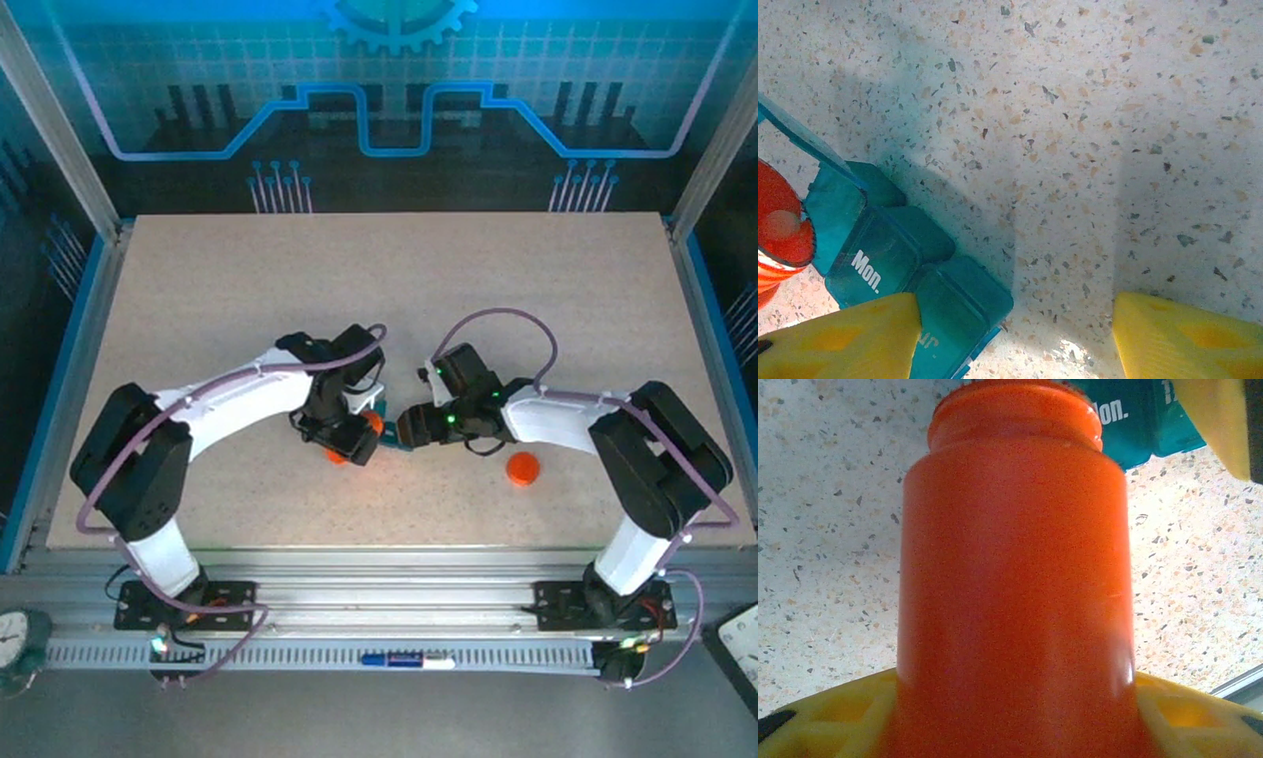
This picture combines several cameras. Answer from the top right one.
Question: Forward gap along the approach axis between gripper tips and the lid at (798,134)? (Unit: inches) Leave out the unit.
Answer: 0.9

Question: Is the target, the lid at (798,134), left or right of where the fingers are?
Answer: left

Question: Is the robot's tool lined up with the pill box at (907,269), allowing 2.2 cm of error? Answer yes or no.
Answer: No

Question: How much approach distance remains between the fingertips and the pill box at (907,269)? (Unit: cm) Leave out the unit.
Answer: 0.9

